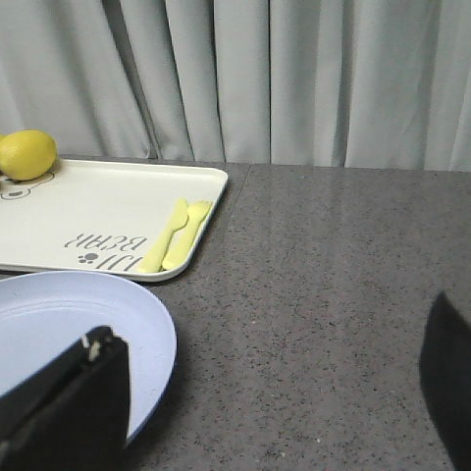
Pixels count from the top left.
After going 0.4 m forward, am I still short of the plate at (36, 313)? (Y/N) N
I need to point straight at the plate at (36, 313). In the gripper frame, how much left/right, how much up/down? 19.9 cm left and 14.8 cm down
